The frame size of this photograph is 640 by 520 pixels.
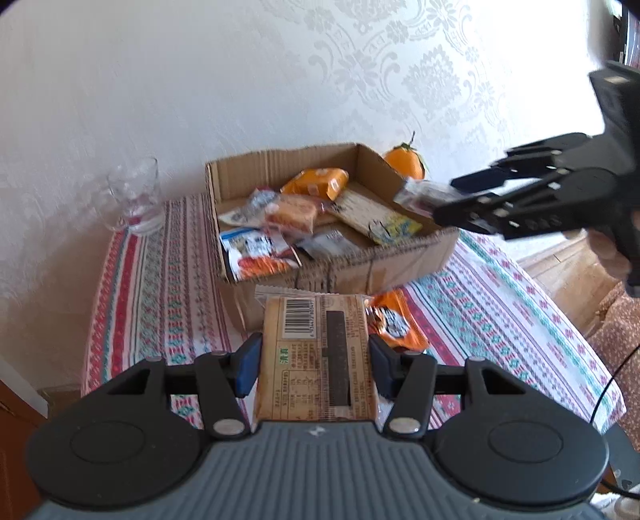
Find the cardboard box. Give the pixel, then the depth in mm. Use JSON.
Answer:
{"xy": [340, 273], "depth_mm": 264}

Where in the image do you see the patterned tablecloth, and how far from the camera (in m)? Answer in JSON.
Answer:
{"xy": [152, 288], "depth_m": 0.311}

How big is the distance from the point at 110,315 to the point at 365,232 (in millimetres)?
318

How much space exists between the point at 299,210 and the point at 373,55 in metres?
0.319

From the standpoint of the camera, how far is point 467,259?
375 millimetres

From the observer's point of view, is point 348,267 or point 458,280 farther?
point 458,280

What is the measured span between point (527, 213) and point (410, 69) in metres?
0.466

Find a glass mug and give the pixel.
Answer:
[136,199]

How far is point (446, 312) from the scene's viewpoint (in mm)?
306

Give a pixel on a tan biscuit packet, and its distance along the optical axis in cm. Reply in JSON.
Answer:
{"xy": [315, 352], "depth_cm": 13.6}

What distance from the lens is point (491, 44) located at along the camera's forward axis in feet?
1.448

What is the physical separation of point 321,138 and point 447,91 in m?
0.303

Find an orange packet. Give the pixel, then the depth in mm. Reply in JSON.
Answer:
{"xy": [393, 323], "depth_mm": 288}

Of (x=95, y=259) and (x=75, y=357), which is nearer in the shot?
(x=95, y=259)

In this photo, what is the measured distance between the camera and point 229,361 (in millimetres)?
102

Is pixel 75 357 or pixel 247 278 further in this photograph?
pixel 75 357

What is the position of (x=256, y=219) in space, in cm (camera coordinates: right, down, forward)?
(-7.5, -6.1, 36.3)

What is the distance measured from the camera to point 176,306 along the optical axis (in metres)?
0.295

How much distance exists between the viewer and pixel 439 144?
58.4 cm

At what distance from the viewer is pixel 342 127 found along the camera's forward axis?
48.5cm

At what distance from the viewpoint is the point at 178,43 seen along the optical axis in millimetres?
295

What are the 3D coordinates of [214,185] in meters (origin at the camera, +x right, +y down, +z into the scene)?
(-0.152, -0.123, 0.415)
